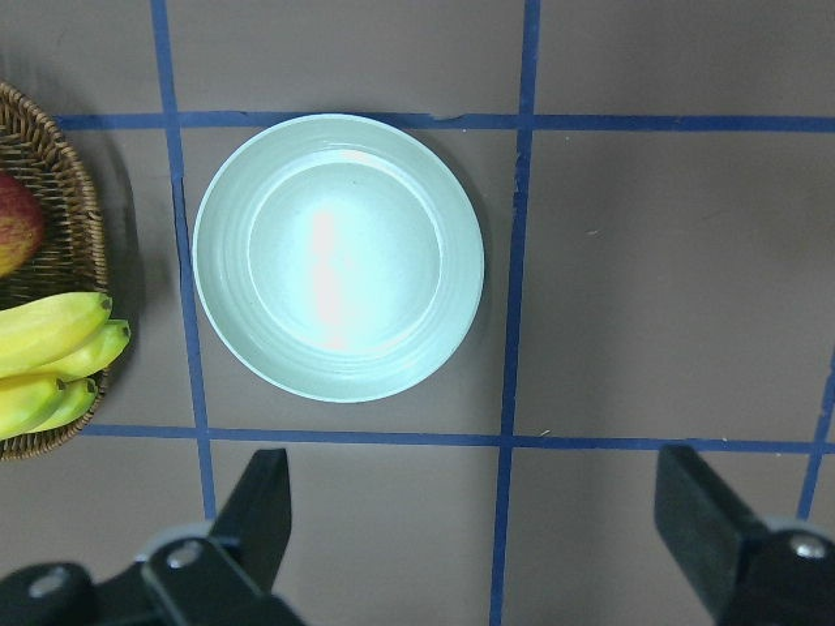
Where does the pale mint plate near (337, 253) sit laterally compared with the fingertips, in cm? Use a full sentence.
Seen from the wrist camera, the pale mint plate near (337, 253) is offset from the fingertips by 8.1 cm left.
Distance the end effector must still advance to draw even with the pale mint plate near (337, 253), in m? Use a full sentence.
In the gripper's forward direction, the gap from the tips to the pale mint plate near (337, 253) measures 0.277 m.
